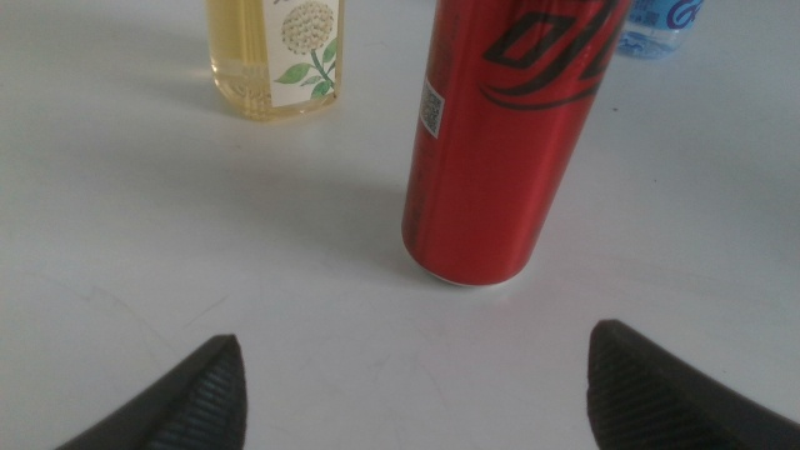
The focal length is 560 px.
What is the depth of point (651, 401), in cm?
9.2
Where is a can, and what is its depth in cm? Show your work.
Location: (508, 138)
Edge pixels: (419, 121), (574, 147)
Span in the image = √((574 - 419)² + (147 - 121)²) = 157 px
Actual span ≈ 5.4 cm
Depth = focal length × actual span / span in the image = 560 × 5.4 / 157 = 19.3 cm
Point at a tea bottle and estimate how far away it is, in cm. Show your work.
Location: (276, 63)
Edge pixels: (210, 60), (341, 60)
Span in the image = 341 - 210 = 131 px
Actual span ≈ 6.9 cm
Depth = focal length × actual span / span in the image = 560 × 6.9 / 131 = 29.5 cm
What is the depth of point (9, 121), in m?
0.285
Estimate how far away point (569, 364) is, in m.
0.213
